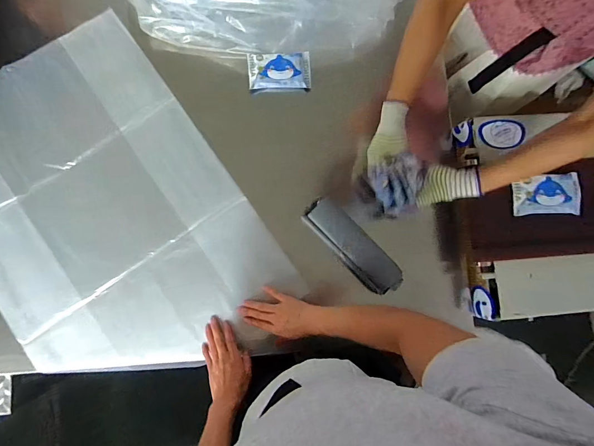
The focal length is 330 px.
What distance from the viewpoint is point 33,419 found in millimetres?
1371

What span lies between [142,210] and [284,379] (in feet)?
1.489

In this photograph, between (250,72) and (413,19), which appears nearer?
(413,19)

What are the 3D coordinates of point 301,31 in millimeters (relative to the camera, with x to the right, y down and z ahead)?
(10, -433, 756)

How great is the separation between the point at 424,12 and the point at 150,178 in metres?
0.613

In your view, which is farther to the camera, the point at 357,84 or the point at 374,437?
the point at 357,84

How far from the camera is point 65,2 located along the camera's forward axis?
0.886 m

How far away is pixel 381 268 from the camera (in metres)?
0.721

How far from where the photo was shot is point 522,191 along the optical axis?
69.8 cm

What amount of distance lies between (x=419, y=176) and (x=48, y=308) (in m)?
0.807

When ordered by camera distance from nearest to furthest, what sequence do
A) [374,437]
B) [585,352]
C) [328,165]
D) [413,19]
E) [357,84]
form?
1. [374,437]
2. [413,19]
3. [357,84]
4. [328,165]
5. [585,352]

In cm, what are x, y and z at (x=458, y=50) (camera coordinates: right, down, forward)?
(41.6, -44.5, 87.4)

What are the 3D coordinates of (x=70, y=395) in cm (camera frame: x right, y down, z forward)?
(-101.0, 76.5, 146.0)

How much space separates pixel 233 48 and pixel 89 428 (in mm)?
1714

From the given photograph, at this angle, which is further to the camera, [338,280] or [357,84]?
[338,280]

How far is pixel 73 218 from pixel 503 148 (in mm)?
913

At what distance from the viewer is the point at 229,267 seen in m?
0.715

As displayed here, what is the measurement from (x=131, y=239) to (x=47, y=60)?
456mm

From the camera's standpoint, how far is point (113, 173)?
708 mm

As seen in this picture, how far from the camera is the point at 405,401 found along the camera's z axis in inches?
10.42

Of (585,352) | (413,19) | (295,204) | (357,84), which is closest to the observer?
(413,19)

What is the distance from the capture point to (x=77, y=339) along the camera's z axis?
67.5cm

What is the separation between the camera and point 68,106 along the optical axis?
0.730 m
